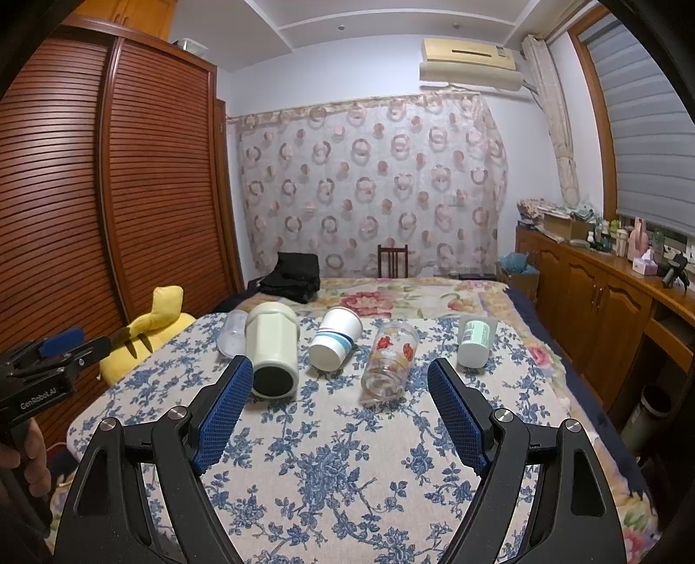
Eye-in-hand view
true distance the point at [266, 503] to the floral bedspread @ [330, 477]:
6.8 cm
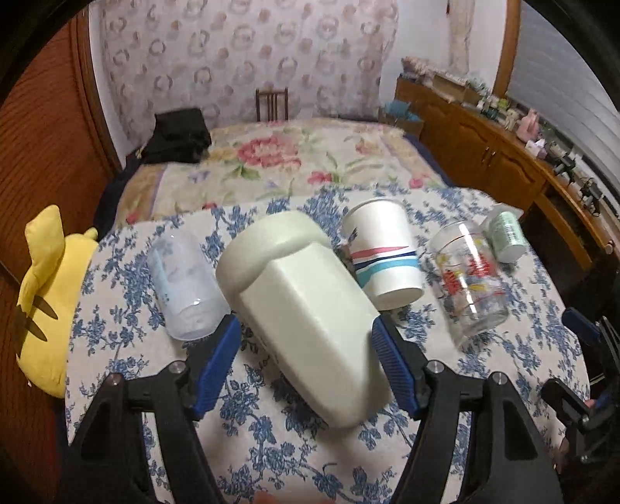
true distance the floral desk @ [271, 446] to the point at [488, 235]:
36.3 cm
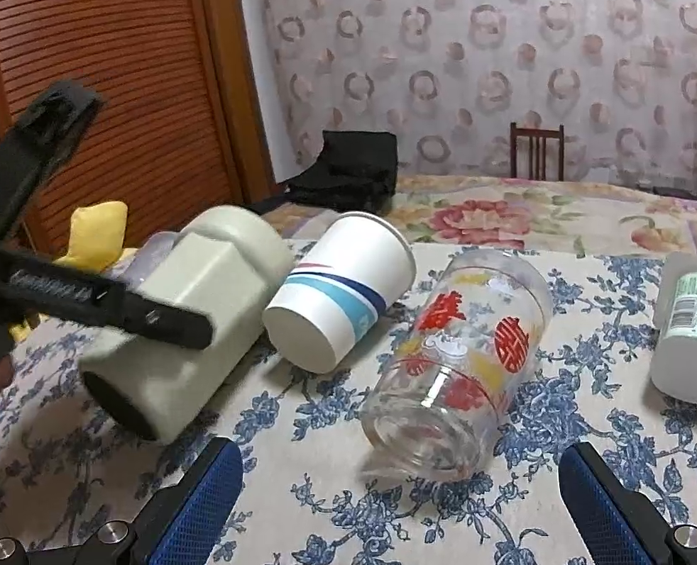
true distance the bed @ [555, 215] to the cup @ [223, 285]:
101.0 cm
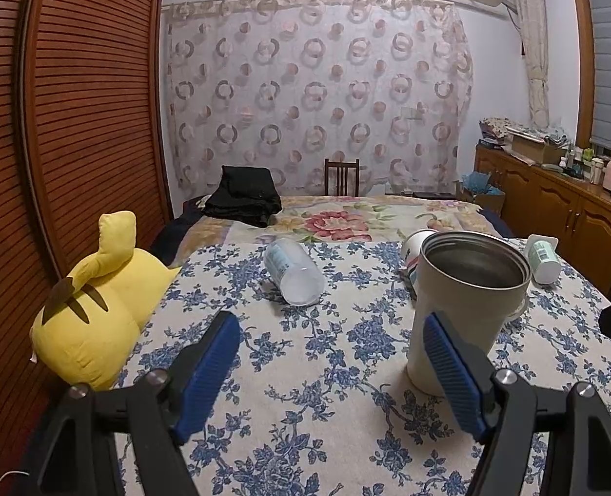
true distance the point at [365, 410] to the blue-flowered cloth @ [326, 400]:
3.6 cm
